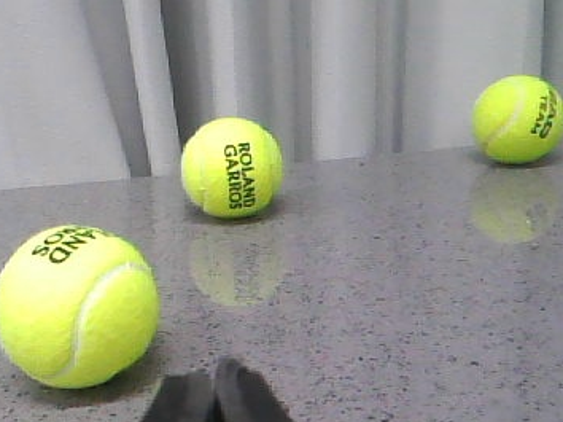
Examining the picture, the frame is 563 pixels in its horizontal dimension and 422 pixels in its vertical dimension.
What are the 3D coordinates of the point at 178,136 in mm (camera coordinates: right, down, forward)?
(-88, -64, 667)

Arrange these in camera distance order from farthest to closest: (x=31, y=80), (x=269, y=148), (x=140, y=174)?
(x=140, y=174), (x=31, y=80), (x=269, y=148)

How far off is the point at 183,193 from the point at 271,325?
0.25 metres

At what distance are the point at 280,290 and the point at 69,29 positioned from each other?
0.32 meters

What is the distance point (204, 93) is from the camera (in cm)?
66.5

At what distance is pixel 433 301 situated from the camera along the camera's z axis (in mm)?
392

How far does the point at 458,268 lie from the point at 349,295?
0.07 metres

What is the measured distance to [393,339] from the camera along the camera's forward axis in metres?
0.36

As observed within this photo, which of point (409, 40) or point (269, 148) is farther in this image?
point (409, 40)

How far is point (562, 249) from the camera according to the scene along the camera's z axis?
1.474ft

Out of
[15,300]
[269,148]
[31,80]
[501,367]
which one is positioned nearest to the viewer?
[15,300]

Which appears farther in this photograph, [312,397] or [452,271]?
[452,271]

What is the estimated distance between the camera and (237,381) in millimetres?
113

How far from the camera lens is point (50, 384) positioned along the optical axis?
12.30 inches

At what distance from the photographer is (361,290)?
409 millimetres

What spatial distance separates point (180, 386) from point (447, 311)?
0.29 meters

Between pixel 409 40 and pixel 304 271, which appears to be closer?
pixel 304 271

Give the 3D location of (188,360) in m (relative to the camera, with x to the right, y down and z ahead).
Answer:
(-0.041, 0.067, 0.344)

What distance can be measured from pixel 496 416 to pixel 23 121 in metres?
0.47

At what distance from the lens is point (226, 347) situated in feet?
1.17

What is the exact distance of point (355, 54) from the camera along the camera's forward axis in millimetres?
653

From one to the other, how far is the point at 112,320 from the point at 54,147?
0.37m

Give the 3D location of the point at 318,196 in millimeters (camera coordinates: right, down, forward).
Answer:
(27, -10, 571)
